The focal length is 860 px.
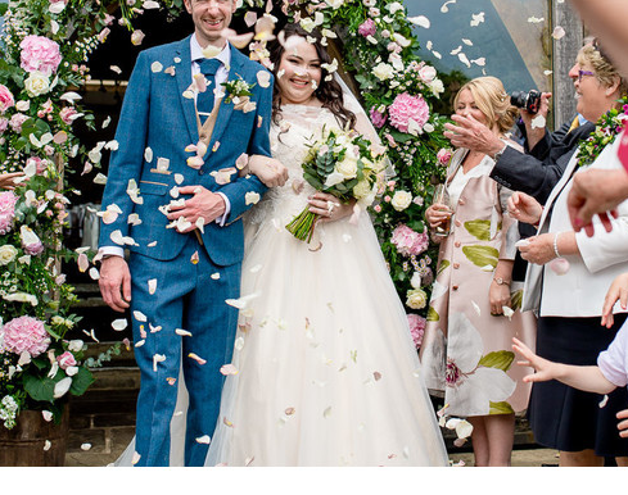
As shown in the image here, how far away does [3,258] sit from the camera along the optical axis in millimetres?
4247

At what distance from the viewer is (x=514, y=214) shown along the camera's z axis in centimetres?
369

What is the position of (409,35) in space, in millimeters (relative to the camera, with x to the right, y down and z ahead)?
(522, -1168, 4620)

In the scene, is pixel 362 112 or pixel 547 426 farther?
pixel 362 112

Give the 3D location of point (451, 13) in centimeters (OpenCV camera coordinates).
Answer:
(88, -151, 538)

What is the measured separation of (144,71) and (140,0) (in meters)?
0.79

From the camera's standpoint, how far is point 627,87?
351 cm

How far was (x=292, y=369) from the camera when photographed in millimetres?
3769

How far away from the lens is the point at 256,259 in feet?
12.8

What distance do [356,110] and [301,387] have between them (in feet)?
4.61

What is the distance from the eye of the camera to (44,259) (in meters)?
4.39

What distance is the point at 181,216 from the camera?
3596 mm

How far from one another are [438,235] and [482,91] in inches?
31.4

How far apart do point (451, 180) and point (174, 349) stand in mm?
1696

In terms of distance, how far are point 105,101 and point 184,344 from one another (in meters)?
8.17

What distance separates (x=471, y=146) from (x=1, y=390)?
2558 mm

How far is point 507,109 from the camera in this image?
14.0 ft

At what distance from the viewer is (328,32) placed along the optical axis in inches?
164

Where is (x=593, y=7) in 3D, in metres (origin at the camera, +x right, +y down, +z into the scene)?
(0.31, -0.27, 0.92)
